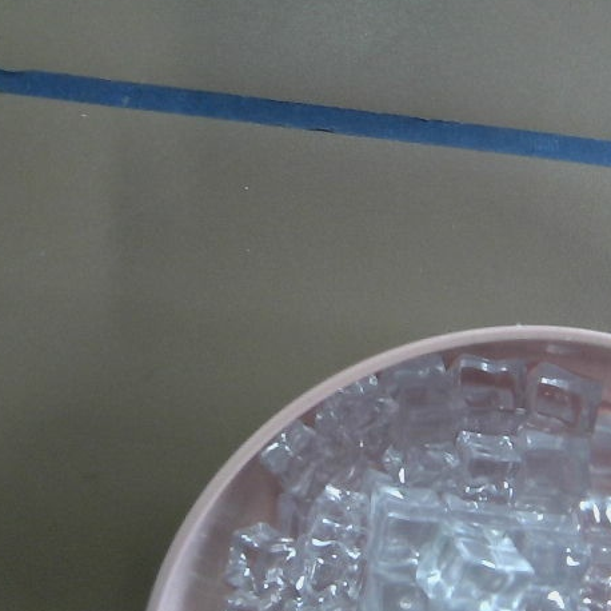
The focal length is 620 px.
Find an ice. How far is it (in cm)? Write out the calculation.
Location: (562, 399)
Edge pixels: (527, 392), (595, 408)
Apparent size = √((595 - 527)² + (408 - 392)²) = 70 px
Real size ≈ 2.3 cm
Distance = focal length × real size / apparent size = 620 × 2.3 / 70 = 20.4 cm
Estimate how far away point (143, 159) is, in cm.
24.6
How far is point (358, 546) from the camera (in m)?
0.210
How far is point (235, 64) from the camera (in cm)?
24.4
